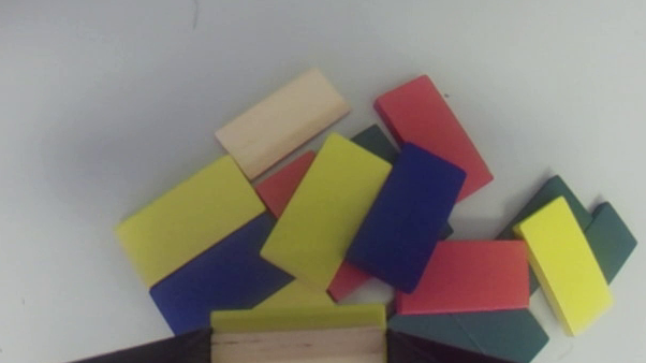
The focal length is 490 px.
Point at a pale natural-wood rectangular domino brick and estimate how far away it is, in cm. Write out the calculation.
Position in the image: (269, 130)
Edge pixels: (232, 157), (331, 87)
Apparent size = √((331 - 232)² + (157 - 87)²) = 121 px
Real size ≈ 3.9 cm
Distance from the camera = focal length · real size / apparent size = 490 · 3.9 / 121 = 15.8 cm
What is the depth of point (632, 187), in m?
0.162
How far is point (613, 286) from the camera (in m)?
0.154
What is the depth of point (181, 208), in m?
0.142
